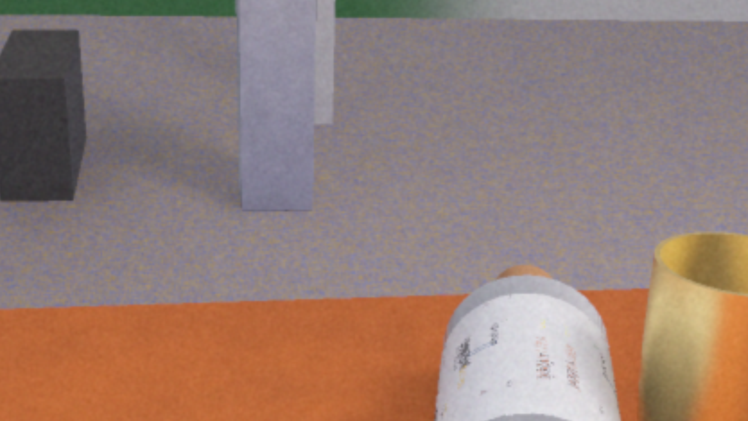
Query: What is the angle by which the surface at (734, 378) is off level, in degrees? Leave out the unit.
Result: 88
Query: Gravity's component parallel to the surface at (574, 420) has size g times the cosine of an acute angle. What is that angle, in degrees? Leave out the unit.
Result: 69
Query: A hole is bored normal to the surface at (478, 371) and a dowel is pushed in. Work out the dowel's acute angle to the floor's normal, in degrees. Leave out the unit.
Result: 35
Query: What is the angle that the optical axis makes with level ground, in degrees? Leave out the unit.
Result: 21
